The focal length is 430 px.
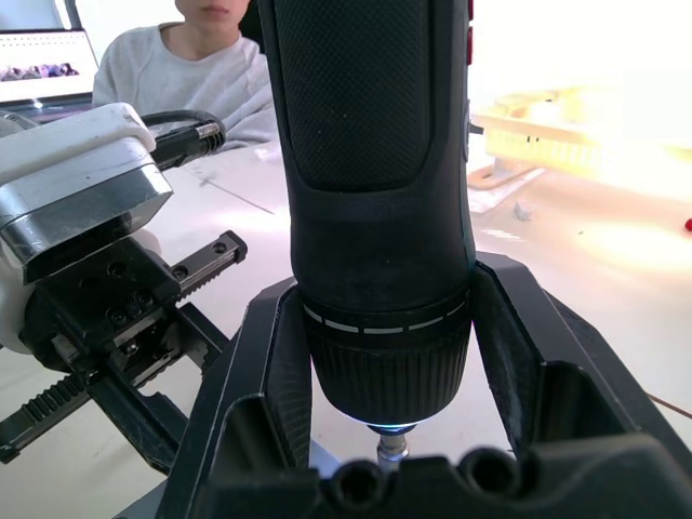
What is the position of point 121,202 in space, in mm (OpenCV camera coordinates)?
(-51, -12, 95)

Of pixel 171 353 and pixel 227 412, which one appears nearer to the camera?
pixel 227 412

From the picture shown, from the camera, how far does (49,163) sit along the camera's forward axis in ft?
0.288

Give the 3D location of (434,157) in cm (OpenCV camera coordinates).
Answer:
(1.4, -1.6, 6.8)

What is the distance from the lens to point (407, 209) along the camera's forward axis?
70 millimetres

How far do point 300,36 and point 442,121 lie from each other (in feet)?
0.083

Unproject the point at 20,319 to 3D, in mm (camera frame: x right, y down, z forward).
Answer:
(-97, 19, 123)

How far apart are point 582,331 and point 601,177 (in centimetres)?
40.8

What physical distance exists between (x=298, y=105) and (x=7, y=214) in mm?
66

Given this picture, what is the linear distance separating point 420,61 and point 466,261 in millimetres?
38

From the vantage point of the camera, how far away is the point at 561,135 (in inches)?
16.00

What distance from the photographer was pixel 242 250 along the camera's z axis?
0.164m

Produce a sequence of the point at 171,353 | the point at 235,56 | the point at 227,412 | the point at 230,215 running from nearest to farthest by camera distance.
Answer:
the point at 227,412
the point at 171,353
the point at 230,215
the point at 235,56

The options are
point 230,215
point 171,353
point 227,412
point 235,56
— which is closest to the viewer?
point 227,412

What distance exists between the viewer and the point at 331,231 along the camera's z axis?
74mm

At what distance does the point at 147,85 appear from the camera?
2.759 feet

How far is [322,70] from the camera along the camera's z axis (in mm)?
63

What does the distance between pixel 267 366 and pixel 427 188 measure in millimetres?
38

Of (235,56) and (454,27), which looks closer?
(454,27)

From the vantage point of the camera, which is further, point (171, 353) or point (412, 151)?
point (171, 353)

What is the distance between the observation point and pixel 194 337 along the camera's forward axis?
0.137m

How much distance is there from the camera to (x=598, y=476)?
0.148 ft

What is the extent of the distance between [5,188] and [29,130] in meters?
0.014
